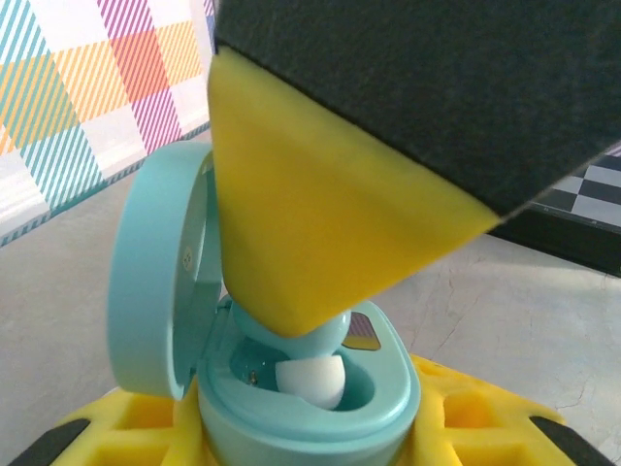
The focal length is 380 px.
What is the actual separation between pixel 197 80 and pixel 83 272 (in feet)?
1.46

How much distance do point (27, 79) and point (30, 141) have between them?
7.1 centimetres

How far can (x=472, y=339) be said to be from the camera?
297 millimetres

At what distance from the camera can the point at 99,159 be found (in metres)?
0.55

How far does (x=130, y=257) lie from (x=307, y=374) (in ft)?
0.11

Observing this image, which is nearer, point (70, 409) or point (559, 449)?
point (559, 449)

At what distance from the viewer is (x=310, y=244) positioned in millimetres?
46

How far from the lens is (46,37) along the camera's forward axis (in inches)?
17.69

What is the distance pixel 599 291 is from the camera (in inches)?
13.03

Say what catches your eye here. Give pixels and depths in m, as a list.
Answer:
- teal charging case (320,413): 0.053 m

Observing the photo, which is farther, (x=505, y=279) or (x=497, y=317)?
(x=505, y=279)

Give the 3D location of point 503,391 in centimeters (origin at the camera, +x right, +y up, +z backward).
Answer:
(3.6, -2.9, -6.9)

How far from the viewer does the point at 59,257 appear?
40.4cm

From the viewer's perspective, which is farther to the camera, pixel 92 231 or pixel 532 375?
pixel 92 231

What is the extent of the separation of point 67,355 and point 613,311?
0.45 metres

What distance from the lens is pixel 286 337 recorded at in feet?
0.20

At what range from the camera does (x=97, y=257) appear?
15.79 inches

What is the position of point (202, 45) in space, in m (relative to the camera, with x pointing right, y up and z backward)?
(-0.185, 0.342, -0.684)
